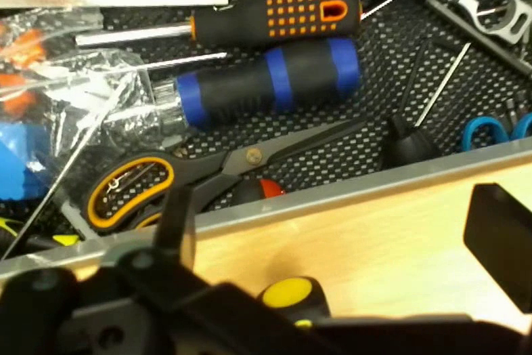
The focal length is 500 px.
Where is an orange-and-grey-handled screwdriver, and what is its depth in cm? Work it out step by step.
Position in the image: (267, 20)
Edge pixels: (77, 45), (360, 8)
Size in pixels = √((360 − 77)² + (45 − 8)²) = 285 px
Actual size ≈ 18.6 cm
Depth = focal length × actual size / size in pixels = 500 × 18.6 / 285 = 32.6 cm
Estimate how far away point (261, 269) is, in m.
0.24
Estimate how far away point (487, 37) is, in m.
0.35
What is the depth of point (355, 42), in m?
0.34
